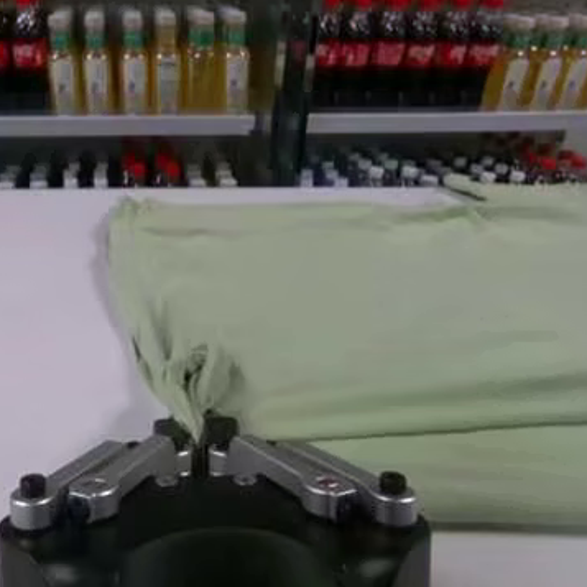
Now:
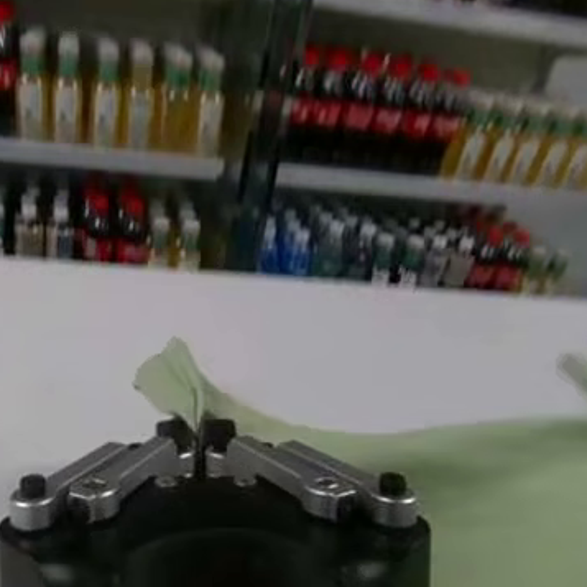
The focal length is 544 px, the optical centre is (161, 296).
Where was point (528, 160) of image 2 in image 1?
[580, 80]
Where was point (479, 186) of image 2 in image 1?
[527, 114]
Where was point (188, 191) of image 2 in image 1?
[223, 152]
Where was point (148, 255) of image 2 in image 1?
hidden
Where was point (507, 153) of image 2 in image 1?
[555, 75]
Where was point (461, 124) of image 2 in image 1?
[501, 49]
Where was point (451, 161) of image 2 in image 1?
[493, 91]
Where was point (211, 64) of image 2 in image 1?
[233, 20]
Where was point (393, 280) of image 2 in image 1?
hidden
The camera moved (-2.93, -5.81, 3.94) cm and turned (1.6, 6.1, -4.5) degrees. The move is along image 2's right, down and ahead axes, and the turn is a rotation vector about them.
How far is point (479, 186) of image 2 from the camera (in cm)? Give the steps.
Same point in image 1: (527, 114)
Lens distortion: small
Corrected for the turn = (527, 114) rotated by (-1.6, -6.1, 4.5) degrees = (457, 166)
Disparity in x = 457 - 479 = -22 px
Pixels from centre = 457 - 161 = 296 px
Depth = (focal length * move right - pixels from centre * move ahead) / disparity = (544 * (-2.93) - 296 * 3.94) / (-22) = (-1593.92 - 1166.24) / (-22) = -2760.16 / (-22) = 125.5 cm
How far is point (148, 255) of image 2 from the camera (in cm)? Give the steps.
Same point in image 1: hidden, so can't triangulate
Estimated depth ≈ 123.6 cm
